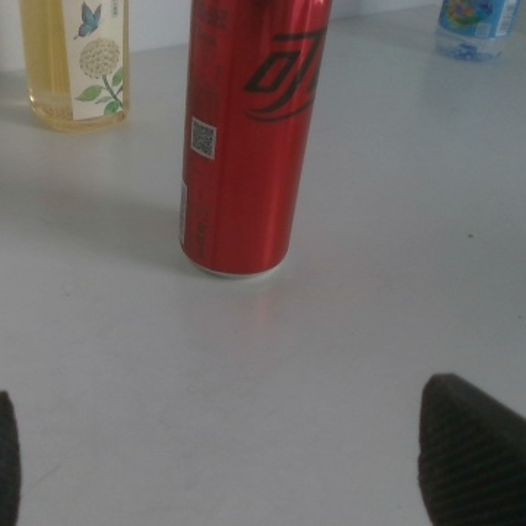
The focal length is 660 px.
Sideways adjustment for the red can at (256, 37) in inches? 0.7 inches right, roughly.
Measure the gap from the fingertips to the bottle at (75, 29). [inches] Distance is 13.7 inches.
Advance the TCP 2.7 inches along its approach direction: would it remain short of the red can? yes
